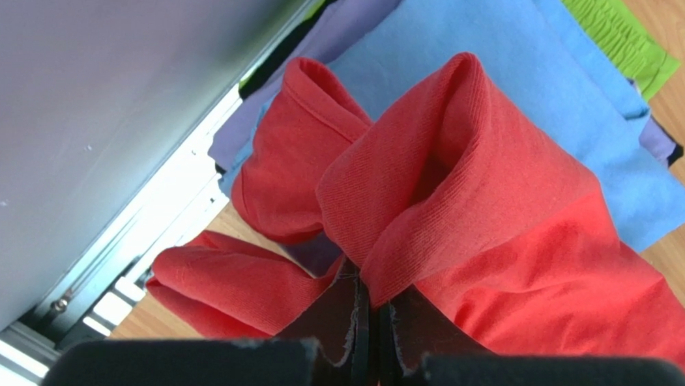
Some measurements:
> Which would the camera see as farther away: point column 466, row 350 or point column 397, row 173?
Of point column 466, row 350 and point column 397, row 173, the camera is farther from point column 397, row 173.
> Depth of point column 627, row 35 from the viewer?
Point column 627, row 35 has a depth from the camera of 34.7 centimeters.
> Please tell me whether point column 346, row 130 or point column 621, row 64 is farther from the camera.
Of the pair point column 346, row 130 and point column 621, row 64, the one farther out is point column 621, row 64.
